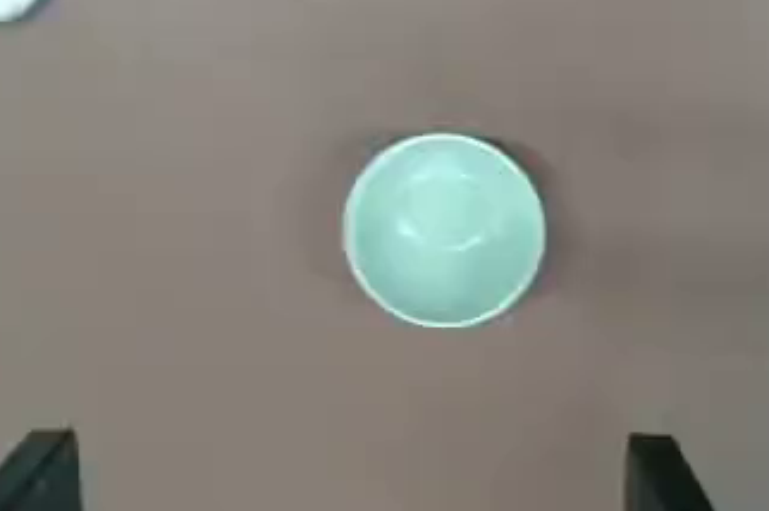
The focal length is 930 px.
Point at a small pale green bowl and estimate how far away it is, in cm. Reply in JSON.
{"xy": [443, 213], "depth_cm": 60.2}
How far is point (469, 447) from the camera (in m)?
0.634
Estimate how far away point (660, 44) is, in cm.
59.1
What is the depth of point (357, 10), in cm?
60.5
